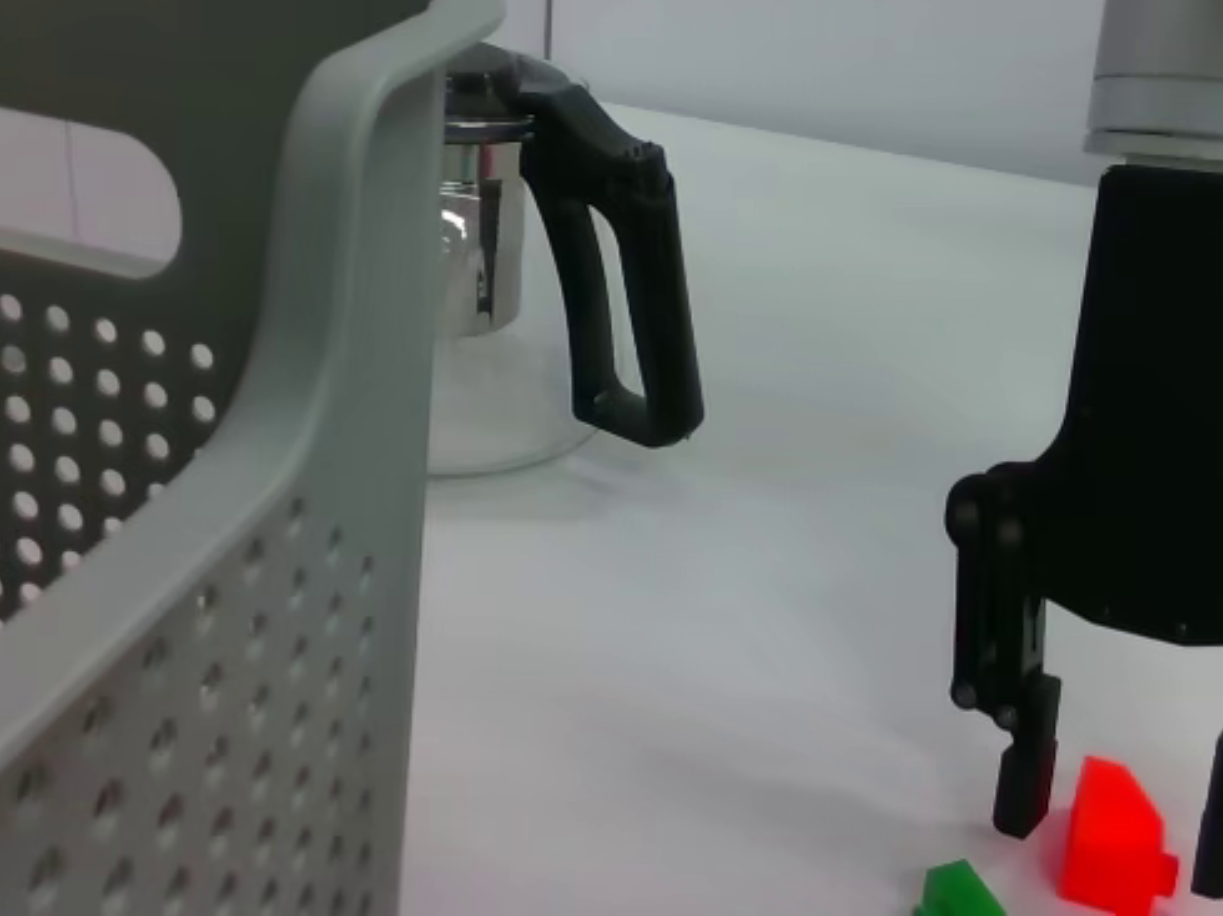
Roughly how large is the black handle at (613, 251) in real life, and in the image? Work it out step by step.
Physical size ~ 10.7 cm
Opposite edges: (578, 86), (656, 445)
Apparent size = sqrt((656 - 578)**2 + (445 - 86)**2) = 367 px
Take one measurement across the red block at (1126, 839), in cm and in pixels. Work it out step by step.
Physical size ~ 1.9 cm
Opposite edges: (1068, 830), (1161, 846)
Apparent size = sqrt((1161 - 1068)**2 + (846 - 830)**2) = 94 px
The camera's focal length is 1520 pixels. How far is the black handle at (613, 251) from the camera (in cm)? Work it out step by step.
Depth = focal length * physical size / apparent size = 1520 * 10.7 / 367 = 44.3 cm
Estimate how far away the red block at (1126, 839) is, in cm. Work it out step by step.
Depth = focal length * physical size / apparent size = 1520 * 1.9 / 94 = 30.7 cm
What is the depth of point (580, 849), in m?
0.330
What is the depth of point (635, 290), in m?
0.430
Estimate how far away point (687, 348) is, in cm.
44.0
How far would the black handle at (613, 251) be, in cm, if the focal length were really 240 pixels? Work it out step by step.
Depth = focal length * physical size / apparent size = 240 * 10.7 / 367 = 7.0 cm
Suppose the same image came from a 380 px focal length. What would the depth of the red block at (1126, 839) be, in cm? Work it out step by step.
Depth = focal length * physical size / apparent size = 380 * 1.9 / 94 = 7.7 cm
